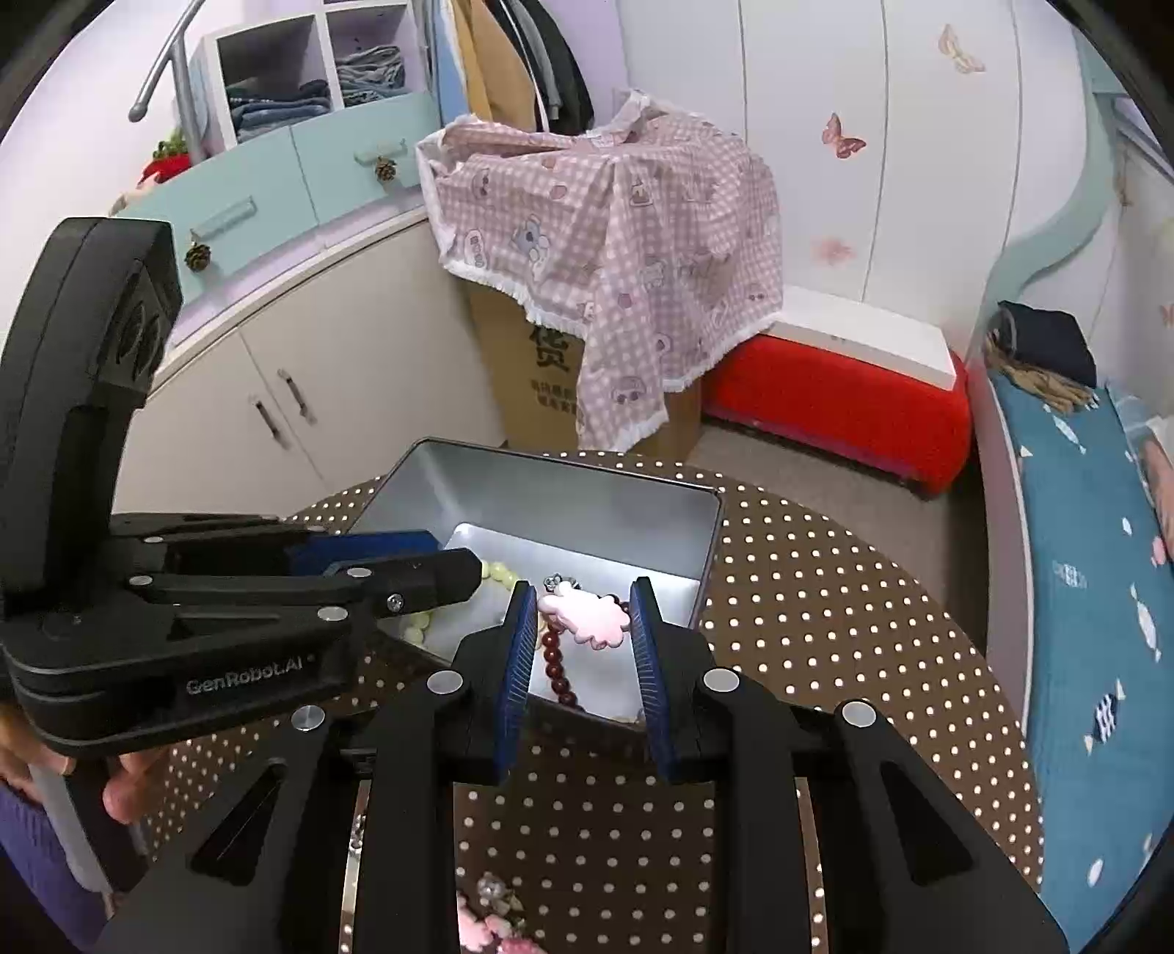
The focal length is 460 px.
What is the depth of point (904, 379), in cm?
88.2
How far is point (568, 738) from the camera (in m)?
0.162
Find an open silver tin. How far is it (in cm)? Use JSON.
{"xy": [558, 485], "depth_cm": 19.6}
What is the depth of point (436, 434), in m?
1.072
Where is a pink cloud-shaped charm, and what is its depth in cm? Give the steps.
Pixel: (588, 621)
Edges: (574, 637), (591, 593)
Size in pixels = √((591 − 574)² + (637 − 593)²) = 47 px
True size ≈ 1.4 cm
Distance = focal length × true size / size in pixels = 460 × 1.4 / 47 = 13.7 cm
